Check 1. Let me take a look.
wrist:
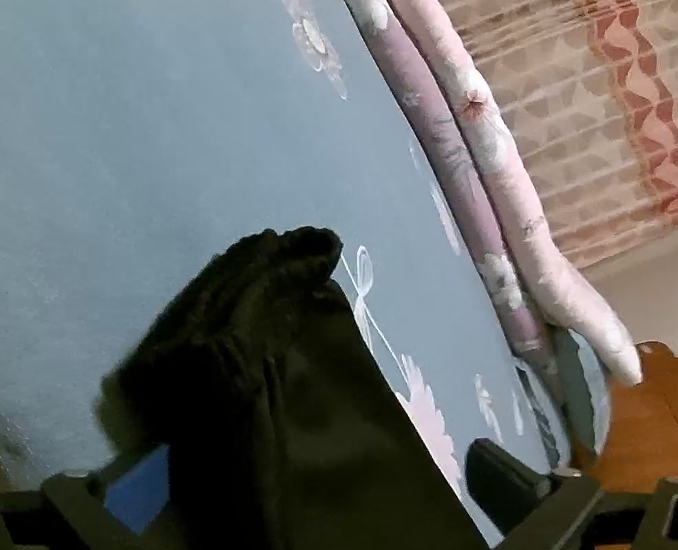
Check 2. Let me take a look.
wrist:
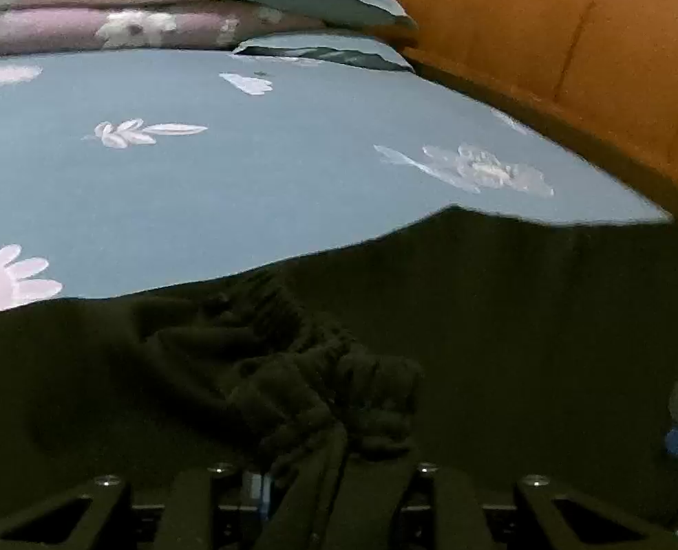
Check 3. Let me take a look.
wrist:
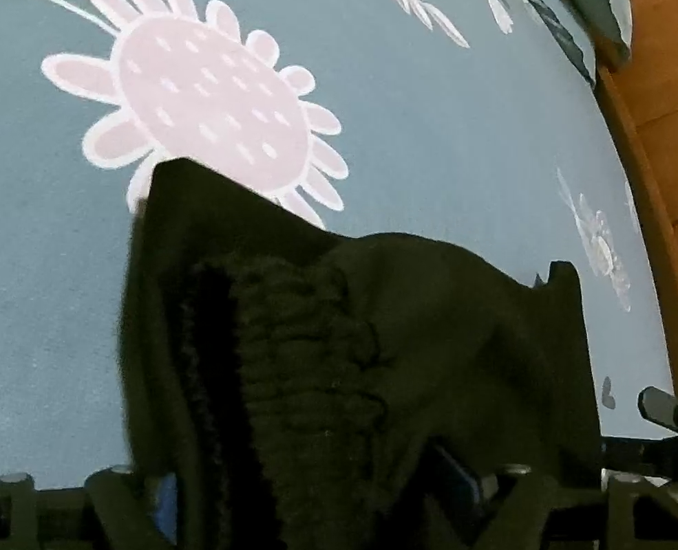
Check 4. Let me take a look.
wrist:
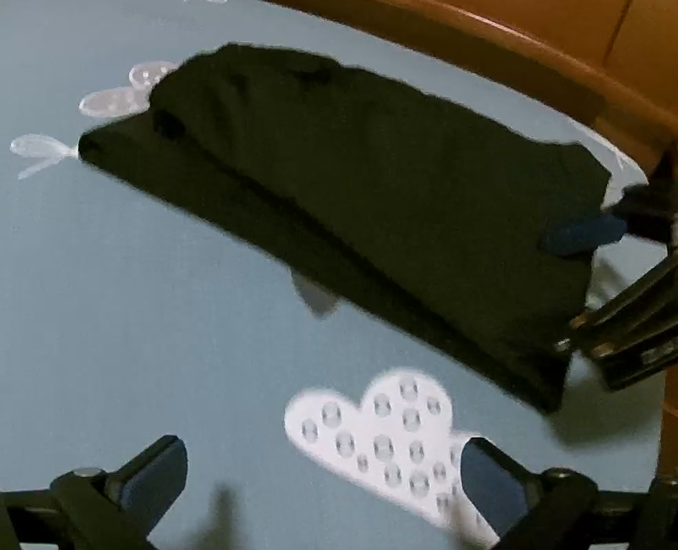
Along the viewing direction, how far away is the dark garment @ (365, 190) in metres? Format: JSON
{"answer_m": 0.29}
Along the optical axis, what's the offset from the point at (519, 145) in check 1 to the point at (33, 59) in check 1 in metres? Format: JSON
{"answer_m": -2.26}
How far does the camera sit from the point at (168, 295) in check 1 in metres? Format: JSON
{"answer_m": 0.18}
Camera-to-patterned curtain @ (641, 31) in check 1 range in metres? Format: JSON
{"answer_m": 2.03}
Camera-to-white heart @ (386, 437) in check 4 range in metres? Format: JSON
{"answer_m": 0.22}
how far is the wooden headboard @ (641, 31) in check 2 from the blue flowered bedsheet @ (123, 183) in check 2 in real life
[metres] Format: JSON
{"answer_m": 0.82}
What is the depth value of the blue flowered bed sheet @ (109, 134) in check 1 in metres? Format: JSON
{"answer_m": 0.18}
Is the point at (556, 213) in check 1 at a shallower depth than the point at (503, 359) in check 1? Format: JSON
{"answer": false}
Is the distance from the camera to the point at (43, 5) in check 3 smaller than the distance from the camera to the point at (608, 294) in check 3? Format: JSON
{"answer": true}
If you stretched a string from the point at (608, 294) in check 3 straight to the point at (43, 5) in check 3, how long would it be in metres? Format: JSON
{"answer_m": 0.60}
